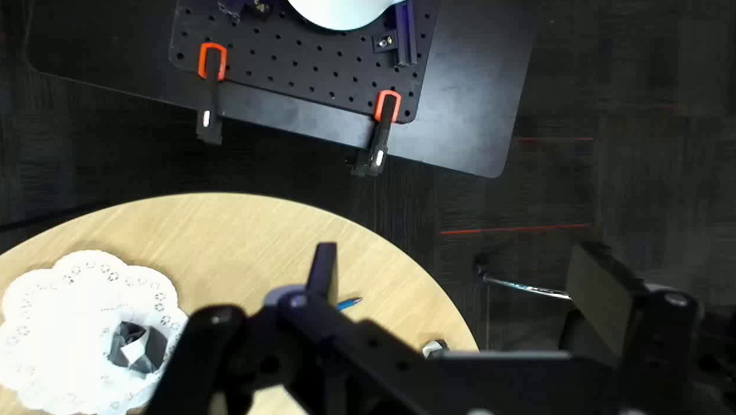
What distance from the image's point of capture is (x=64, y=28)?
46.8 cm

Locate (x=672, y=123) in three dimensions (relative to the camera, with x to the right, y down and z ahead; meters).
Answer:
(1.158, -0.320, 1.633)

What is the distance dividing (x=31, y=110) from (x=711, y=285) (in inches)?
97.83

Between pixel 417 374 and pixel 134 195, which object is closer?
pixel 417 374

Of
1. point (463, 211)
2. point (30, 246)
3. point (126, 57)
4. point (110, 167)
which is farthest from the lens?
point (463, 211)

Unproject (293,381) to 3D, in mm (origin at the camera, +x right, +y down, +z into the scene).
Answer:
(-20, 47, 116)

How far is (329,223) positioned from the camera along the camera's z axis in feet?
2.104

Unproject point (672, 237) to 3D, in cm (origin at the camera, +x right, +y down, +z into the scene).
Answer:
(121.9, 12.1, 171.6)

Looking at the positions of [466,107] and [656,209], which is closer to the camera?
[466,107]

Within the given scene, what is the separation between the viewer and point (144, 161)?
1.234m

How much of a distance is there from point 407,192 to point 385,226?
13.6 centimetres

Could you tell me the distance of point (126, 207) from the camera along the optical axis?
0.569 meters

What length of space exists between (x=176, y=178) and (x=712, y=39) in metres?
1.961

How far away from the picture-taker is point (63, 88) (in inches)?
45.23

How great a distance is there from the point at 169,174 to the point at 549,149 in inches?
49.45

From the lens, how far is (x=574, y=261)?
15.8 cm

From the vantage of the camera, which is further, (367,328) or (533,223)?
(533,223)

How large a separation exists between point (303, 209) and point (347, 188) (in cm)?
77.0

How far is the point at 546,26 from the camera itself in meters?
1.456

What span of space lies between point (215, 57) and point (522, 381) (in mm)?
481

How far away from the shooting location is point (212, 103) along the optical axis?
0.472 metres

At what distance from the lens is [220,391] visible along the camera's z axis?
87 mm

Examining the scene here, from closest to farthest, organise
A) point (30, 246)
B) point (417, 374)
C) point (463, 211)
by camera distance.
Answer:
point (417, 374) → point (30, 246) → point (463, 211)
